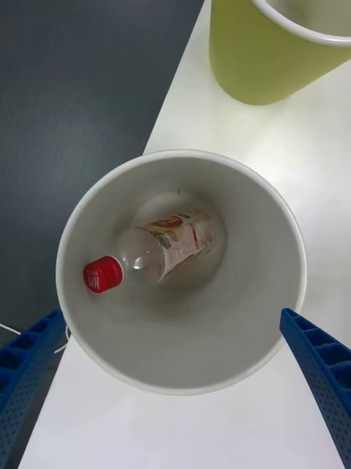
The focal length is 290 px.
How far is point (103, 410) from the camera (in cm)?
50.2
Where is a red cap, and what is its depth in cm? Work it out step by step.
Position in the image: (102, 274)
Endpoints: (85, 282), (120, 267)
Size in pixels = √((120 - 85)² + (282 - 267)²) = 38 px
Actual size ≈ 3.7 cm
Depth = focal length · actual size / size in pixels = 290 · 3.7 / 38 = 28.2 cm
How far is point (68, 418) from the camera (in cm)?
50.4
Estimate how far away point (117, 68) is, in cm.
109.9
